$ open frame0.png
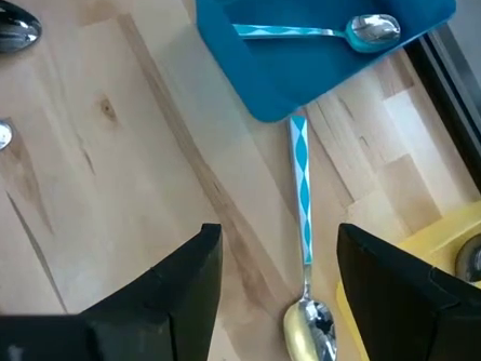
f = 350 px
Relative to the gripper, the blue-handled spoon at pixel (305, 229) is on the right.
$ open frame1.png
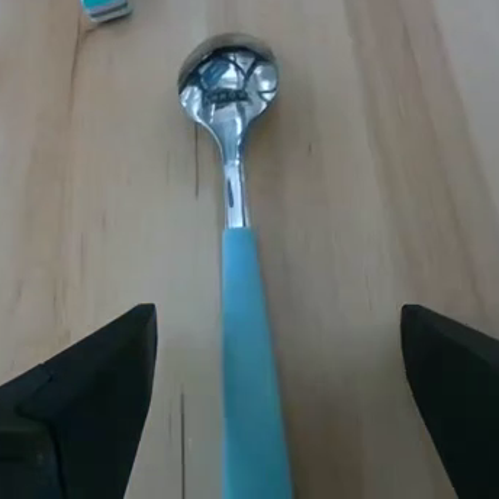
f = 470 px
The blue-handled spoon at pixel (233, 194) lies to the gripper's left.
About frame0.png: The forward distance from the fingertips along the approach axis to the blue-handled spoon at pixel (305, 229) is 14.6 centimeters.
